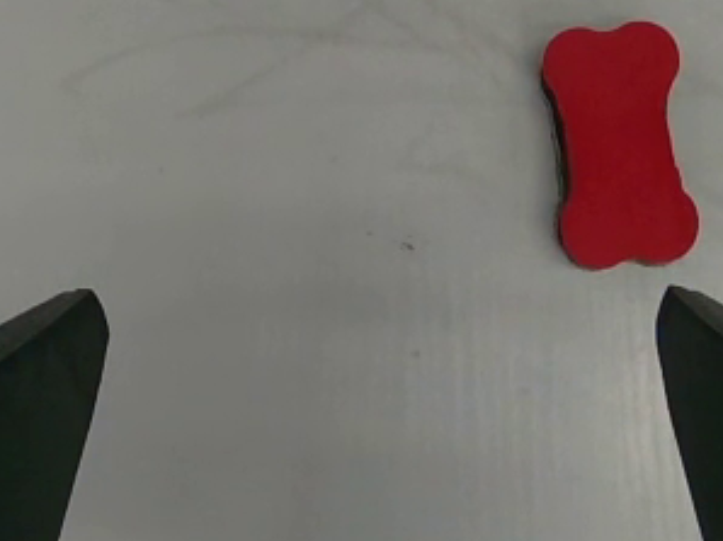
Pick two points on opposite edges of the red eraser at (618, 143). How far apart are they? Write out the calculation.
Actual span ≈ 7.0 cm
Endpoints: (606, 29), (632, 260)
Span in the image = √((632 - 606)² + (260 - 29)²) = 232 px
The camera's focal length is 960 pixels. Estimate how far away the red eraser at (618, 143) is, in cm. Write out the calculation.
Depth = focal length · actual span / span in the image = 960 · 7.0 / 232 = 29.0 cm
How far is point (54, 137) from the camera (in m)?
0.32
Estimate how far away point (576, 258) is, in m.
0.28
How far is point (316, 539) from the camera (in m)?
0.29
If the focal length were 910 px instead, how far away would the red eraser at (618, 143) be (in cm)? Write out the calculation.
Depth = focal length · actual span / span in the image = 910 · 7.0 / 232 = 27.5 cm
